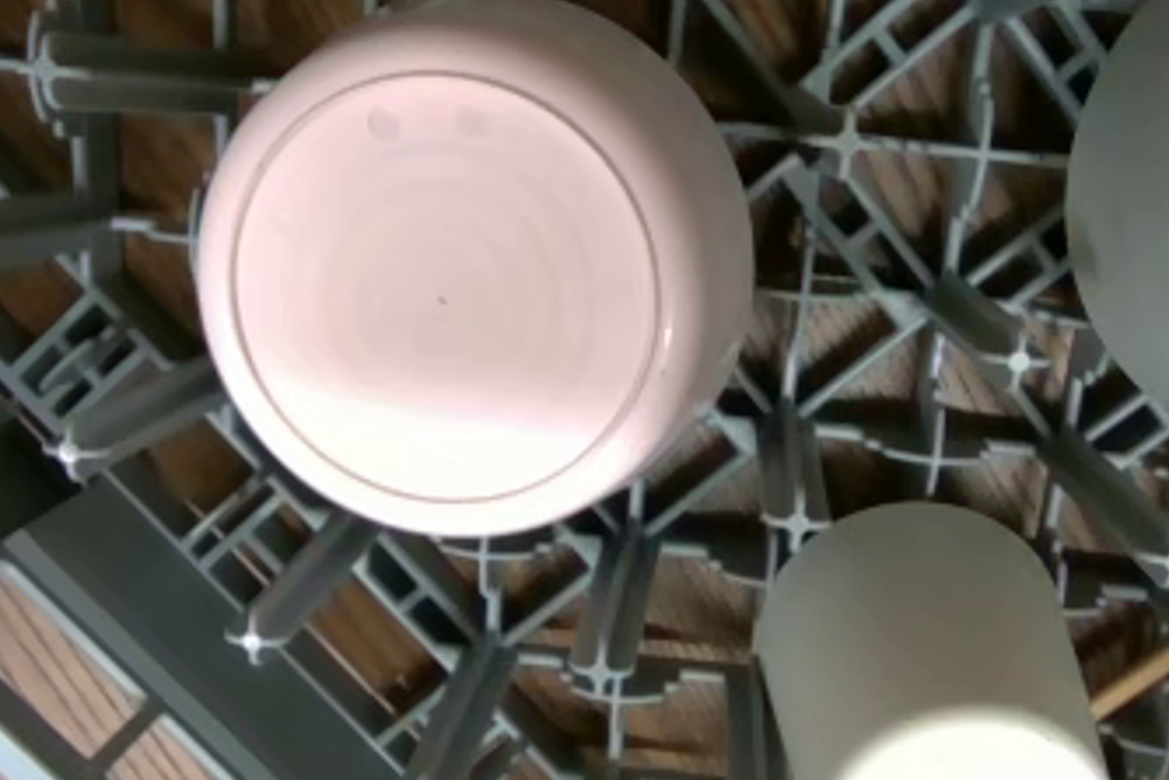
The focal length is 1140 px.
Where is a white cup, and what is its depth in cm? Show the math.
Location: (922, 676)
Edge pixels: (796, 772), (1084, 684)
Size in pixels = sqrt((1084 - 796)^2 + (772 - 684)^2) = 301 px
Real size ≈ 6.0 cm
Distance from the camera = focal length * real size / size in pixels = 1140 * 6.0 / 301 = 22.7 cm
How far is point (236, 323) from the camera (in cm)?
21.3
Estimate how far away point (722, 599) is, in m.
0.323
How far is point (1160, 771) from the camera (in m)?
0.305
